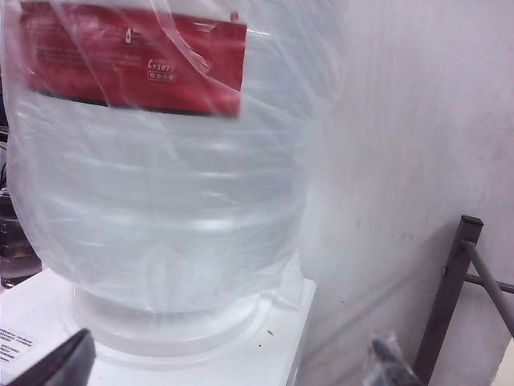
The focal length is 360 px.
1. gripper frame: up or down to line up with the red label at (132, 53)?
For pointing at the red label at (132, 53), the required vertical shift in the gripper's frame is up.
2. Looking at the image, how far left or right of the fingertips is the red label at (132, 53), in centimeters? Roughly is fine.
7 centimeters left to line up with the red label at (132, 53).
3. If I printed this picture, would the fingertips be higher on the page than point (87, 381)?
Yes.
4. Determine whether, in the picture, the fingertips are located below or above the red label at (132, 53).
In the picture, the fingertips are below the red label at (132, 53).
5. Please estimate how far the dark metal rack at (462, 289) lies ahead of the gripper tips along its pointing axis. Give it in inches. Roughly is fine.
10 inches.
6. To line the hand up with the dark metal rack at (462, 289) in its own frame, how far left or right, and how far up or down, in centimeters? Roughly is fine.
To line the gripper up with the dark metal rack at (462, 289) in its own frame, it should move 24 centimeters right and 24 centimeters down.
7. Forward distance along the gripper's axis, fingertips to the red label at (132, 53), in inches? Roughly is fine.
6 inches ahead.
